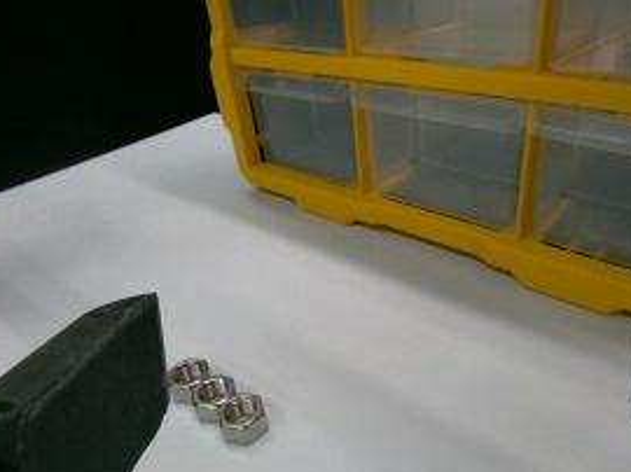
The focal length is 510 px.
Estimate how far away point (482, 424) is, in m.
0.225
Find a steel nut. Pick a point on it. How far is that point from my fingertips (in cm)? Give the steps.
Where the fingertips would meet: at (394, 309), depth ≈ 11.2 cm
Steel nut: at (244, 414), depth ≈ 24.1 cm
Ahead = object depth − fingertip depth = 24.1 − 11.2 = 12.9 cm
Right of the fingertips ≈ -6.1 cm
Down from the fingertips ≈ 5.8 cm
Distance = √(ahead² + right² + down²) = √(12.9² + (-6.1)² + 5.8²) = 15.4 cm
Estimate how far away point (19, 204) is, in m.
0.480
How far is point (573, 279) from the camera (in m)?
0.275
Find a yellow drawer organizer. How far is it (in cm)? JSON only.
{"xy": [597, 141], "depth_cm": 23.5}
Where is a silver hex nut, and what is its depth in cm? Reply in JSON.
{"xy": [192, 370], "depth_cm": 26.3}
